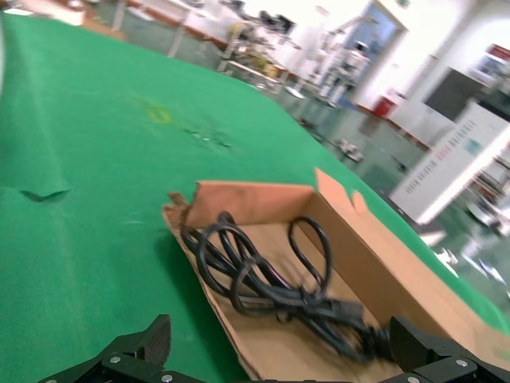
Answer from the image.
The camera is 20 centimeters above the table.
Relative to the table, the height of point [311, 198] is 4 centimeters.
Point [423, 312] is 4 centimeters above the table.
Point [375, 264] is 4 centimeters above the table.
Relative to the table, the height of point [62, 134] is 0 centimeters.
